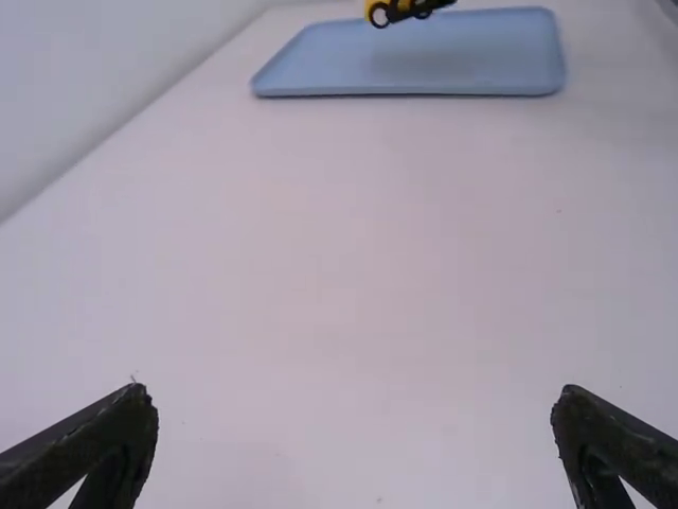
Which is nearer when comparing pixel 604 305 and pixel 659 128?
pixel 604 305

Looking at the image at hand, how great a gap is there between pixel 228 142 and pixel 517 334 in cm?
35.4

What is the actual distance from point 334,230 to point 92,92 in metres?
0.393

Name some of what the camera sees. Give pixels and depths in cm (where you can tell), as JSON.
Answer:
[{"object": "taxi", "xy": [395, 10]}, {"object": "tray", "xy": [466, 75], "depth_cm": 48.5}]

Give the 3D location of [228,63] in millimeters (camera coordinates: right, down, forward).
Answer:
(-185, -301, 634)

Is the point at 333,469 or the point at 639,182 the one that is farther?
the point at 639,182

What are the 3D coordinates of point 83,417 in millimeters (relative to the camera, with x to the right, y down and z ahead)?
(-48, 29, 74)

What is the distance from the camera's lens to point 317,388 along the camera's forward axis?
0.230 m

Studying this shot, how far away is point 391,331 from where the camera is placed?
251 mm

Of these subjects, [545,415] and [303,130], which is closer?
[545,415]

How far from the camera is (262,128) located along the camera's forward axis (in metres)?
0.461

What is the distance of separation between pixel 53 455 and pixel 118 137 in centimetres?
52.2

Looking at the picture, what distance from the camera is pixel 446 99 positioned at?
45.7 centimetres

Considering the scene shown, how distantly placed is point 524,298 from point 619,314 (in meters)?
0.052

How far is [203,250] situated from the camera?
1.069 ft

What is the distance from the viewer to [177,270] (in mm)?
313

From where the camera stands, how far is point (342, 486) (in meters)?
0.193

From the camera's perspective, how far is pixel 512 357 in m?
0.229
